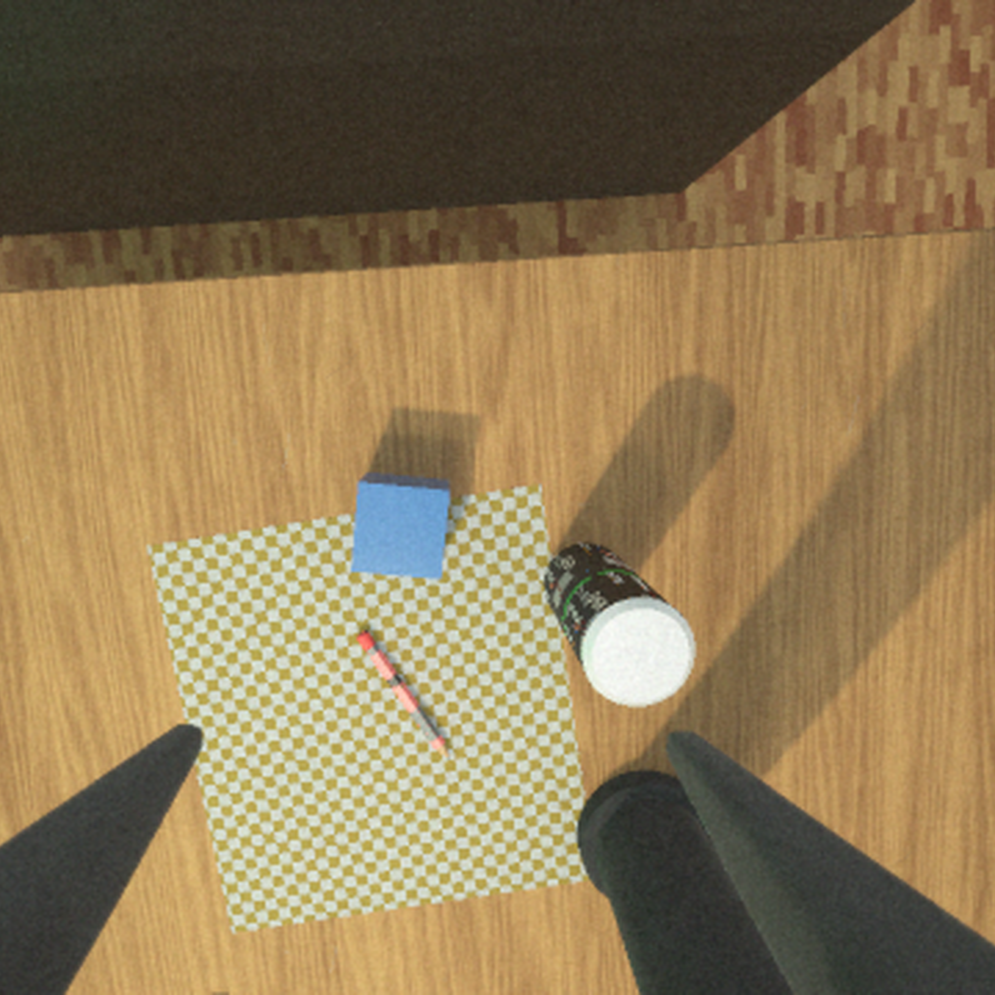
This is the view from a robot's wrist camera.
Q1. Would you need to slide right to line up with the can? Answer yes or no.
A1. yes

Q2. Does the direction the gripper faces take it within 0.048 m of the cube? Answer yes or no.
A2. yes

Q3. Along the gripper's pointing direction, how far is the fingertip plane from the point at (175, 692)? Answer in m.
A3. Estimated 0.333 m.

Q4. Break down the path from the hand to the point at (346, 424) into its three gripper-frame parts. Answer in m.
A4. Approximately 0.056 m left, 0.035 m up and 0.336 m forward.

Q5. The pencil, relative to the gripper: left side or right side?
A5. Should be left.

